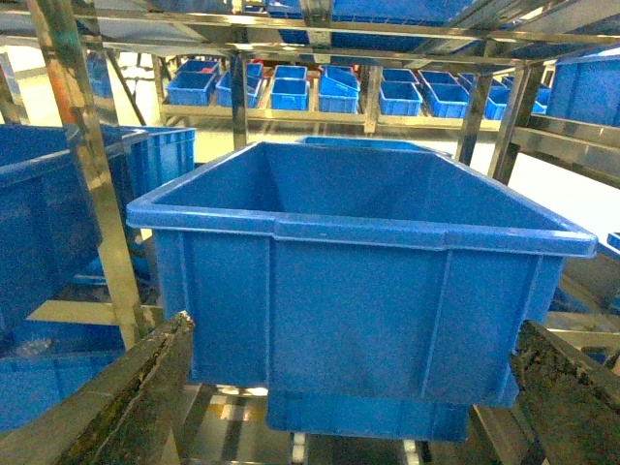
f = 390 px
**which one closer to camera, point (385,356) or point (468,249)?
[A] point (385,356)
[B] point (468,249)**
B

**Which is farther from the spot the photo was taken from, point (360,281) or point (67,74)?
[A] point (67,74)
[B] point (360,281)**
A

**Guess how far point (390,210) is from the lens.
[A] 76.0 centimeters
[B] 46.4 centimeters**
A

**Measure how far point (443,162) and point (297,376) are from each other.
[A] 99.1 centimeters
[B] 435.2 centimeters
[C] 207.7 centimeters
[D] 47.3 centimeters**
D

**is point (297,376) closer than 83 centimeters to the camera
[A] No
[B] Yes**
B

